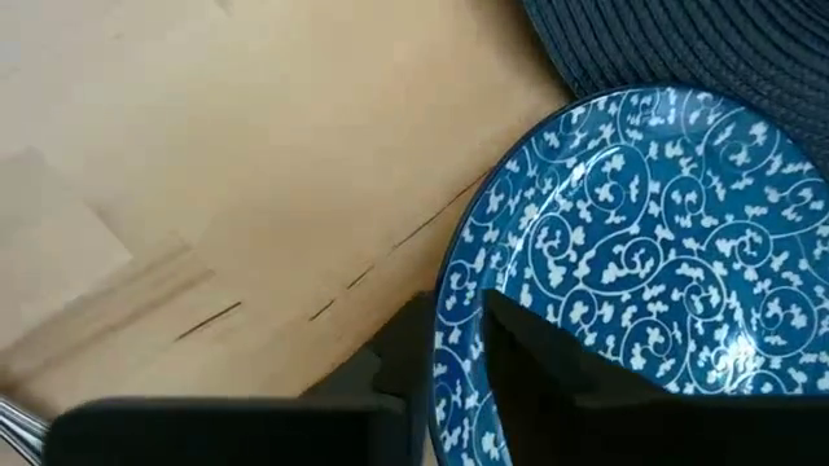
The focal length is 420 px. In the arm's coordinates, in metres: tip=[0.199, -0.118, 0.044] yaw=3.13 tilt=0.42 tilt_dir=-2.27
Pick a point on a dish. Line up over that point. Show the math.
Dish: pixel (643, 227)
Where the gripper would land: (407, 283)
Gap right in the image ~ 0.104 m
Gap up in the image ~ 0.021 m
Image right, in the arm's axes = (cos(yaw), sin(yaw)) = (cos(3.13), sin(3.13)) = (-1.000, 0.012)
Image up, in the arm's axes = (-sin(yaw), cos(yaw)) = (-0.012, -1.000)
Move = gap right * image right + gap up * image up = 0.104 * (-1.000, 0.012) + 0.021 * (-0.012, -1.000) = (-0.104, -0.020) m
Goal = tip + move = (0.199, -0.118) + (-0.104, -0.020) = (0.095, -0.138) m
Distance to move = sqrt((-0.104)**2 + (-0.020)**2) = 0.106 m
Lined up before moving (within 0.02 m)? 0.106 >= 0.02, so no
